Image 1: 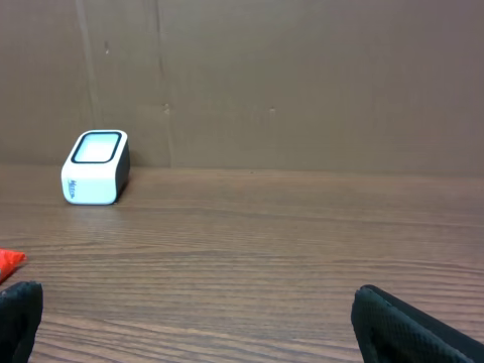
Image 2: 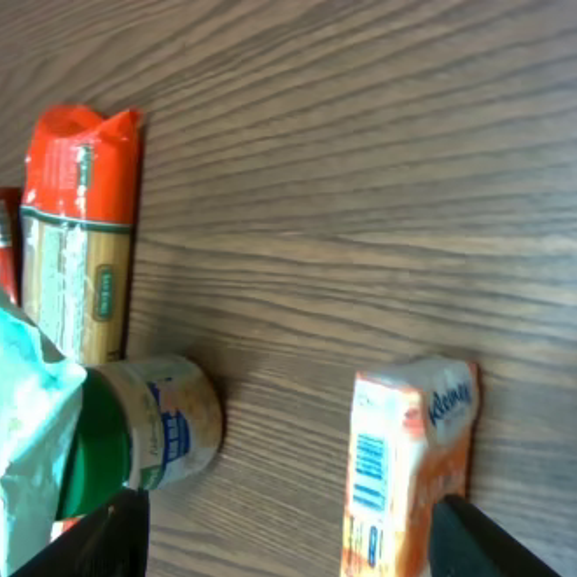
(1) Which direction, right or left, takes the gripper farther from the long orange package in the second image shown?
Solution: Left
